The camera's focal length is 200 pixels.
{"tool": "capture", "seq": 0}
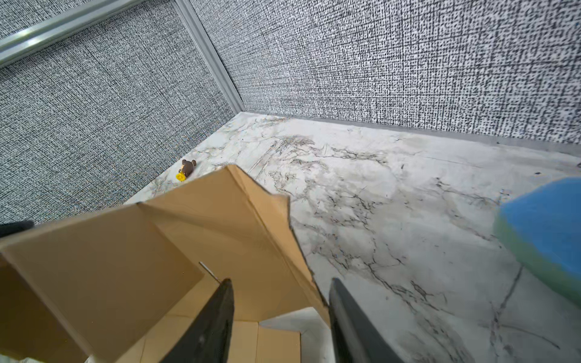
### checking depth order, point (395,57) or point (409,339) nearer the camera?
Should be point (409,339).

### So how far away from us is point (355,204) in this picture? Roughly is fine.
The camera is 26 cm from point (355,204).

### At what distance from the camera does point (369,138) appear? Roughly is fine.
Maybe 33 cm.

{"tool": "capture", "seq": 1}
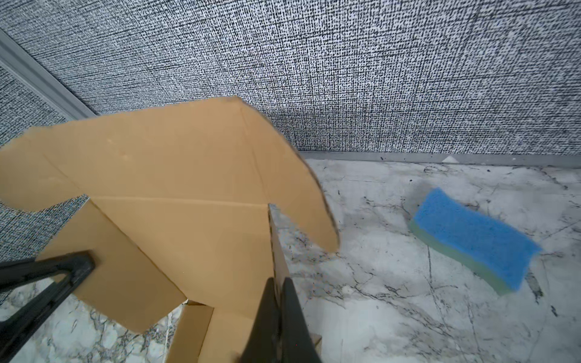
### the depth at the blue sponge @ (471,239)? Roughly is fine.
I'd estimate 23 cm.

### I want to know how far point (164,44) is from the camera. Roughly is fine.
Roughly 35 cm from the viewpoint.

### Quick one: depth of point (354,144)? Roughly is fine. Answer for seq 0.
Looks like 34 cm.

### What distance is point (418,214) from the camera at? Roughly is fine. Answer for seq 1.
It's 26 cm away.

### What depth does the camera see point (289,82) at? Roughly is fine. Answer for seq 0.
51 cm from the camera.

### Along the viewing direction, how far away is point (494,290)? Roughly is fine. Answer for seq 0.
15 cm or so.

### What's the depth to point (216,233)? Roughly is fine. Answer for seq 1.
12 cm.

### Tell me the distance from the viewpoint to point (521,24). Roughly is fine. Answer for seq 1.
I'd estimate 22 cm.

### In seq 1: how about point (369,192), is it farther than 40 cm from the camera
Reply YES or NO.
NO

